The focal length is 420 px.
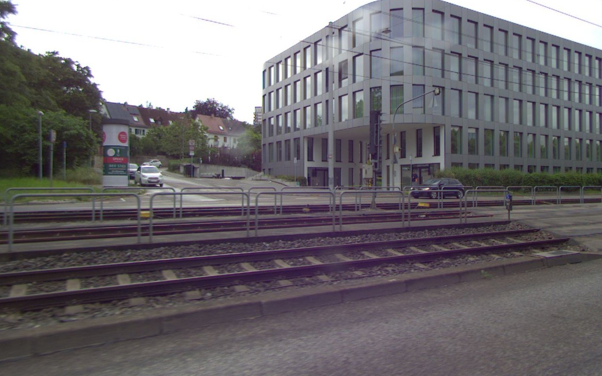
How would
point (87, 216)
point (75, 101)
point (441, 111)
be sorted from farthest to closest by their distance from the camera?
point (75, 101), point (441, 111), point (87, 216)

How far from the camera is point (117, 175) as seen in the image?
24.8m

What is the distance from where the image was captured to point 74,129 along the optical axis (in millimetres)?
29201

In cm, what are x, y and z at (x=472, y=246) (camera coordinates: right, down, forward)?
(339, 110, 829)

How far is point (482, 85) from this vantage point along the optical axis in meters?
43.3

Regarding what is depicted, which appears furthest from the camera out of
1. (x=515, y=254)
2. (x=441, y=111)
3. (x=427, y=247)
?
(x=441, y=111)

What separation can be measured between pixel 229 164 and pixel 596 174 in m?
48.7

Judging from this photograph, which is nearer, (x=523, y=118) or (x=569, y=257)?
(x=569, y=257)

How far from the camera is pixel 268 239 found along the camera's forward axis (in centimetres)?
873

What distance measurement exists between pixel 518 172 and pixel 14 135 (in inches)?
1594

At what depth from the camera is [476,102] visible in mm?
42866

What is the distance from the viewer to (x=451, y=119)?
4109 cm

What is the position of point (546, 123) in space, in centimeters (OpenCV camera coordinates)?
(2911, -732, 4923)

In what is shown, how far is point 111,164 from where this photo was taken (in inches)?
972

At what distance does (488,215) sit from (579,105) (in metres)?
51.2

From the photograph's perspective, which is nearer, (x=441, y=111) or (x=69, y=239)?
(x=69, y=239)

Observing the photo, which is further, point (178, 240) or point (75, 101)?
point (75, 101)

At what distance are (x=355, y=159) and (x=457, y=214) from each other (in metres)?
42.0

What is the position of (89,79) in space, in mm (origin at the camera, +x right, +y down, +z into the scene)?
(-26706, -13251, 52439)

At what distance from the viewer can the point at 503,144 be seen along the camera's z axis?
45714mm

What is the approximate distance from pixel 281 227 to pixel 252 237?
893mm

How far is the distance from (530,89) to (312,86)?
25271mm

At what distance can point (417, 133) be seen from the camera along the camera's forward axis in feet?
162
